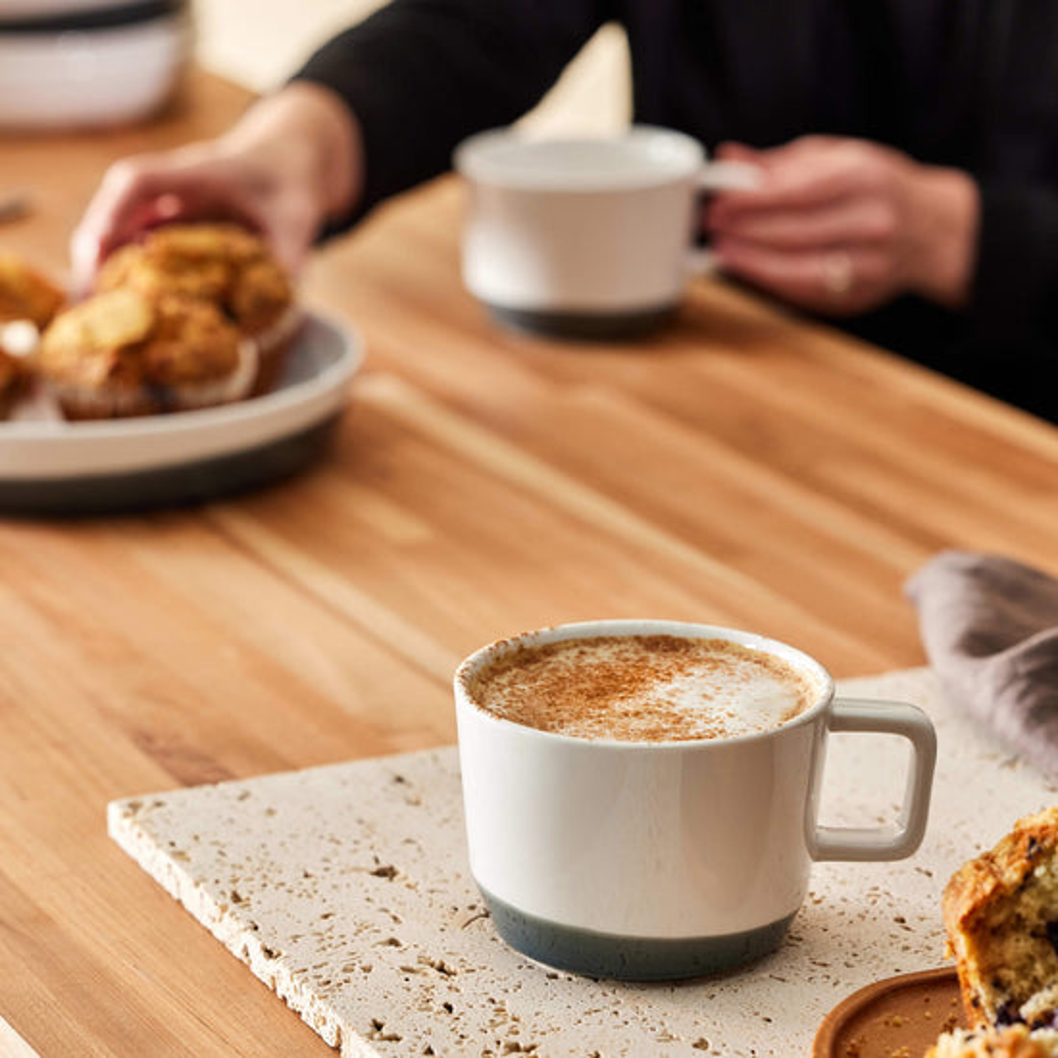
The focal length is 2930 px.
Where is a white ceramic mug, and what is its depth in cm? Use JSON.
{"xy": [662, 822], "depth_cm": 71.5}
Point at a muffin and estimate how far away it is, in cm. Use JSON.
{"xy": [143, 356], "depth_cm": 103.4}
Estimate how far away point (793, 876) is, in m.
0.739
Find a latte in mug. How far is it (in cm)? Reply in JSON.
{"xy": [643, 689], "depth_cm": 74.2}
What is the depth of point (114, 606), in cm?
95.2
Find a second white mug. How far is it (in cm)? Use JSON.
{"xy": [587, 226], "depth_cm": 119.1}
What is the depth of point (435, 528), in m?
1.019
